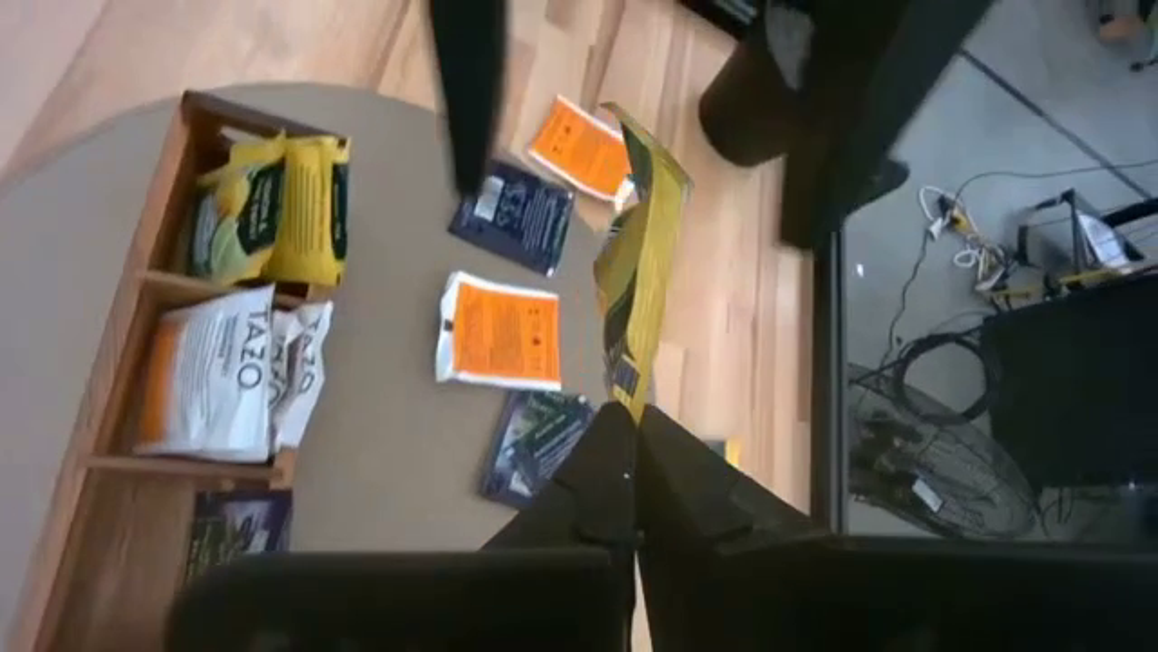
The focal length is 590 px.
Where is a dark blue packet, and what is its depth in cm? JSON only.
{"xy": [512, 220], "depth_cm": 38.4}
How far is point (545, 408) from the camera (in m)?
0.362
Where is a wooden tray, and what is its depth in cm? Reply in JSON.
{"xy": [105, 571], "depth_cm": 24.3}
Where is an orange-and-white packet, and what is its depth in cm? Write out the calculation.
Location: (496, 350)
Edges: (496, 385), (505, 284)
Size in pixels = √((505 − 496)² + (385 − 284)²) = 101 px
True size ≈ 6.5 cm
Depth = focal length × true size / size in pixels = 590 × 6.5 / 101 = 38.0 cm
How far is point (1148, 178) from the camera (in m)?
3.421
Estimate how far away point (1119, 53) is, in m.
3.808
